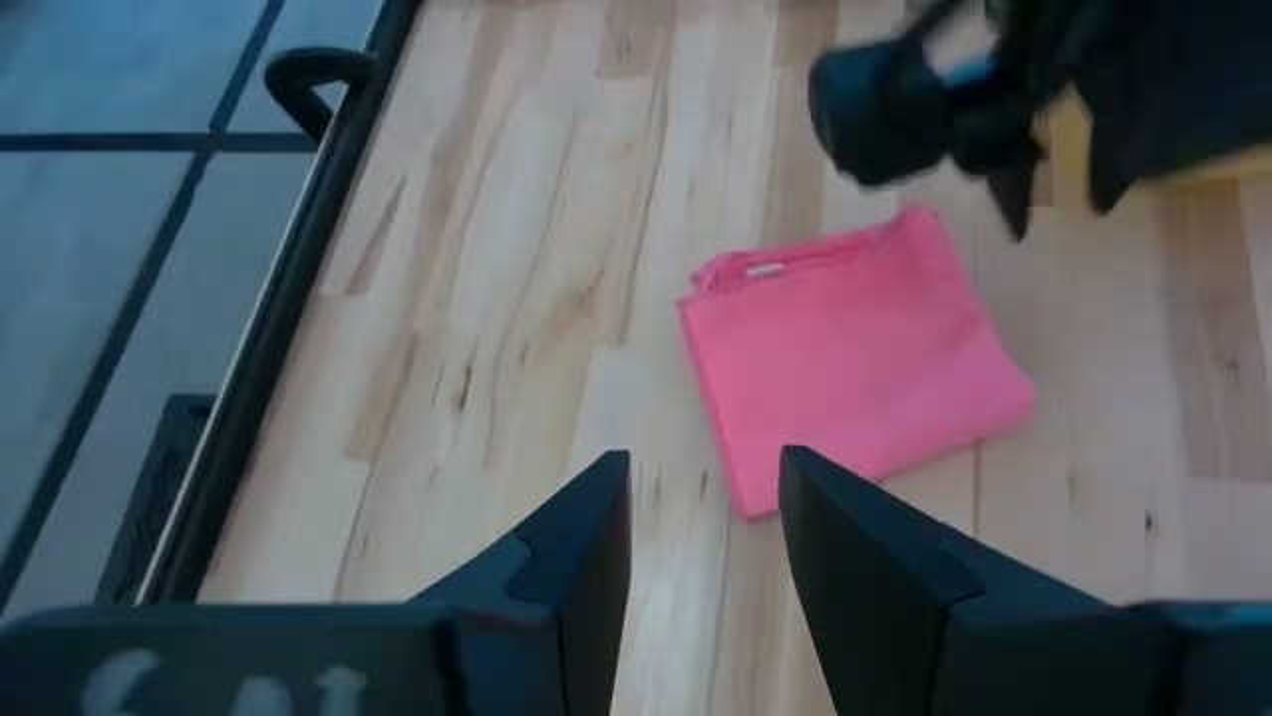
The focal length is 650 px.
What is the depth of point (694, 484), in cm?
35.9
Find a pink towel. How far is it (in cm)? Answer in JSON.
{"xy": [855, 358], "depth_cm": 35.2}
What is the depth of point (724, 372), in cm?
36.5
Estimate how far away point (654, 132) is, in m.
0.46
